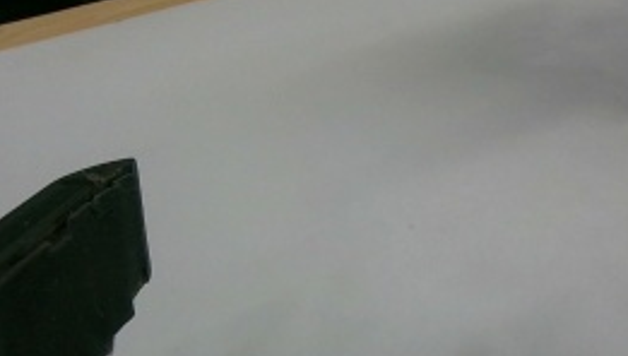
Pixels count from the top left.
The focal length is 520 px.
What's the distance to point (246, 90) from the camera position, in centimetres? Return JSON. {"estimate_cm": 30.8}
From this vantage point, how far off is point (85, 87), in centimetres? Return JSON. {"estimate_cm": 32.4}
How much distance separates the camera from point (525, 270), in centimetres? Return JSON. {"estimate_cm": 19.8}
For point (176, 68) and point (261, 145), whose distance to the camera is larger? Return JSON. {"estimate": "point (176, 68)"}
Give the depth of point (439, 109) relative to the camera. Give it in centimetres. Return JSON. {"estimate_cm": 27.9}
